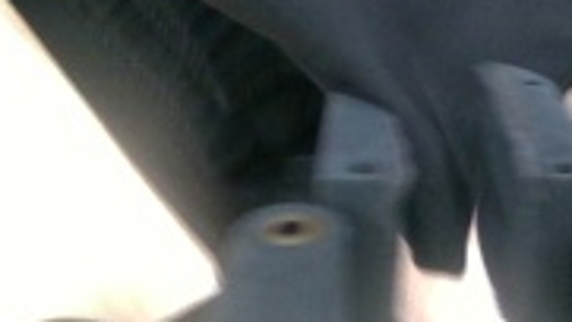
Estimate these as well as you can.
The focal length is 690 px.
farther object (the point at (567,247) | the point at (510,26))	the point at (510,26)
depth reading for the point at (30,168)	18.4 cm
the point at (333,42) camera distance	10.8 cm
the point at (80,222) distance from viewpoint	17.5 cm
